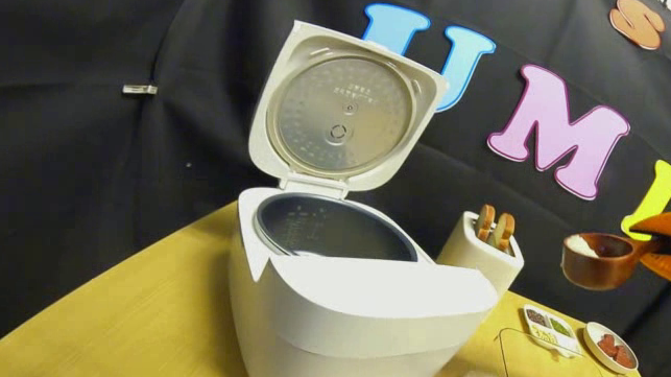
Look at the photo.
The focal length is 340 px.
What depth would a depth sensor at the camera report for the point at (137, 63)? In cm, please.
~73.7 cm.

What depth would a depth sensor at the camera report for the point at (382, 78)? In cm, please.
~43.1 cm.

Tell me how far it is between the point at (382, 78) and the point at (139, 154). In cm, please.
~76.2 cm.

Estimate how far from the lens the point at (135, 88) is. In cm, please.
~76.0 cm.

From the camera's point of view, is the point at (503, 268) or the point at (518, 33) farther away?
The point at (518, 33).

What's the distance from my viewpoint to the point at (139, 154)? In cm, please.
~86.1 cm.

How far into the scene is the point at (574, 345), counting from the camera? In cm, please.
~52.7 cm.

